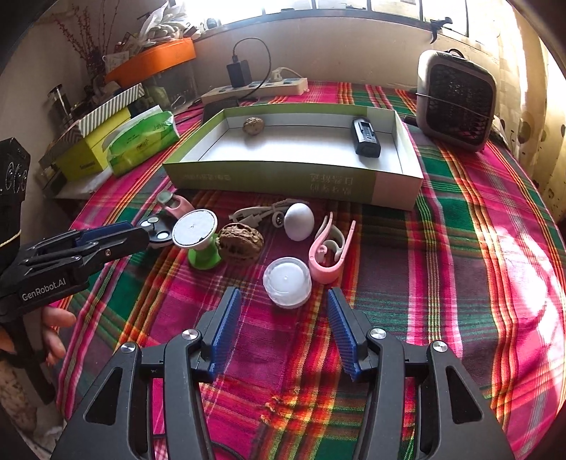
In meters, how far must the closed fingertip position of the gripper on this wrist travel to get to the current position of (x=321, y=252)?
0.036

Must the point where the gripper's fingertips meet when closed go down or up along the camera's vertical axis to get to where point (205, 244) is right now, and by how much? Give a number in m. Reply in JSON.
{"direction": "up", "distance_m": 0.032}

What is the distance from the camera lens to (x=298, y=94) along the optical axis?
0.377m

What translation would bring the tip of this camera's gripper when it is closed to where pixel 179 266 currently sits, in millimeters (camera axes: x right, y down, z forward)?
(-82, -14, 29)

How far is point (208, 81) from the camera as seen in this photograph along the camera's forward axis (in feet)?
1.709

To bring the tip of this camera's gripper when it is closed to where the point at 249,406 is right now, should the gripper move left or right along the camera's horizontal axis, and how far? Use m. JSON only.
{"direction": "left", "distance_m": 0.019}

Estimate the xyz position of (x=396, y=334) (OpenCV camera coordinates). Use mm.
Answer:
(67, 57, 106)

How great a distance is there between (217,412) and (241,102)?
0.508 m

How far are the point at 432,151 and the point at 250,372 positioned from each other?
11.65 inches

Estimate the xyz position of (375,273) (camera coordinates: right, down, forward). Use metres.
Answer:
(0.062, 0.024, 0.132)

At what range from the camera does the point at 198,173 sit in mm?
191

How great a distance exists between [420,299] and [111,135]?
446 millimetres

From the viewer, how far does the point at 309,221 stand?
144mm

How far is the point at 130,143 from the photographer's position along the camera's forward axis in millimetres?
280

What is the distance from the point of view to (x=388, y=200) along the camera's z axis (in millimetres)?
158

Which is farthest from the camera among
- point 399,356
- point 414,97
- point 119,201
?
point 414,97

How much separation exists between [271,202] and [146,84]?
0.552m

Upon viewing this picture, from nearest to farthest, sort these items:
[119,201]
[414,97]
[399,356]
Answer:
[399,356] → [119,201] → [414,97]

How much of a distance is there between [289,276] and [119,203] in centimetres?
26.4

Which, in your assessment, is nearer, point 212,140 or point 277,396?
point 277,396

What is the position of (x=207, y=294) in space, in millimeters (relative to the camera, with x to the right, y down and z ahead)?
(-51, 39, 140)

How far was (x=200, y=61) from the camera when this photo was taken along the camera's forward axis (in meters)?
0.466

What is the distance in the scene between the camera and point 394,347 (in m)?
0.066

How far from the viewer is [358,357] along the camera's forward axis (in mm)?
68

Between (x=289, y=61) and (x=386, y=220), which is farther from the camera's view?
(x=289, y=61)

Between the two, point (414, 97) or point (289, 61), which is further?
point (289, 61)

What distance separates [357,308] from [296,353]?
0.147 feet
